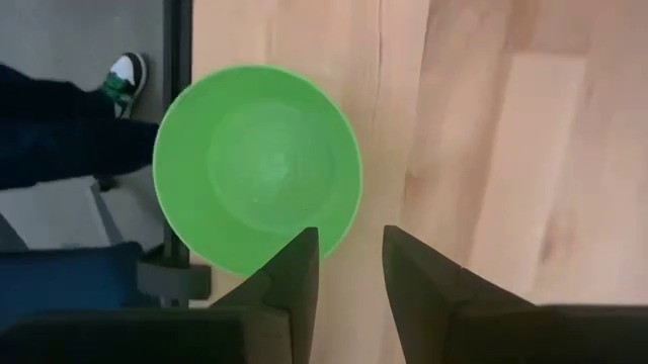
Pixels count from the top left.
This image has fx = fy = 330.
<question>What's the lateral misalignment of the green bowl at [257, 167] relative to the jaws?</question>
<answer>5.4 cm to the left</answer>
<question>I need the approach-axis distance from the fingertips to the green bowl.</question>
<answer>11.9 cm</answer>
